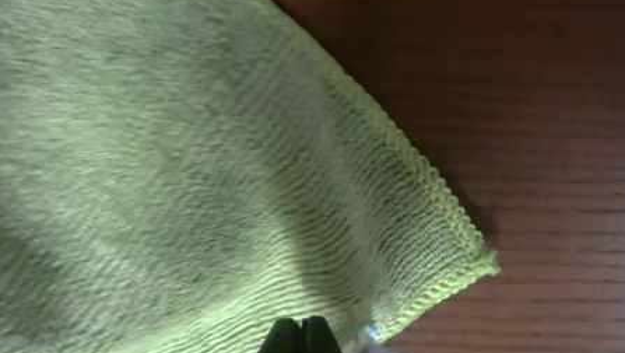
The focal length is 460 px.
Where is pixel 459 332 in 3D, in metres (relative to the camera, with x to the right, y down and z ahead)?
(0.040, 0.042, 0.122)

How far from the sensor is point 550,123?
10.2cm

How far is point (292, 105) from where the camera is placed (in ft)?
0.323

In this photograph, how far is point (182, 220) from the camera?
0.330 ft

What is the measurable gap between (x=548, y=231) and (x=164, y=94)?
9.6 centimetres

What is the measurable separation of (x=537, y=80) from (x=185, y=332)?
0.332ft

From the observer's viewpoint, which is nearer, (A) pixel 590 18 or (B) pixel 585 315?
(A) pixel 590 18

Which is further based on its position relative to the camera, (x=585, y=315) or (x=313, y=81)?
(x=585, y=315)

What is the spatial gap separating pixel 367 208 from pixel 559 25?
0.056m

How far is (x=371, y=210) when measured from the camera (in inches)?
4.24

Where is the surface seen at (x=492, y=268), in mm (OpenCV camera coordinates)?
(44, 23, 113)

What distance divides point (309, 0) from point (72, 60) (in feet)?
0.168

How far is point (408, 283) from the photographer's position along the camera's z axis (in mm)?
113

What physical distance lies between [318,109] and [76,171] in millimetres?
55

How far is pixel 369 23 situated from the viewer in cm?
9.5

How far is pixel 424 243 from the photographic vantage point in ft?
0.362

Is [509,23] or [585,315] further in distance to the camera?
[585,315]

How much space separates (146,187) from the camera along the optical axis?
0.099 m

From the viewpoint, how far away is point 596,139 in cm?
10.4

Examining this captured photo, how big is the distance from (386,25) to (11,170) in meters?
0.087

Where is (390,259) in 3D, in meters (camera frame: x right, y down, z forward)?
(0.019, 0.020, 0.111)
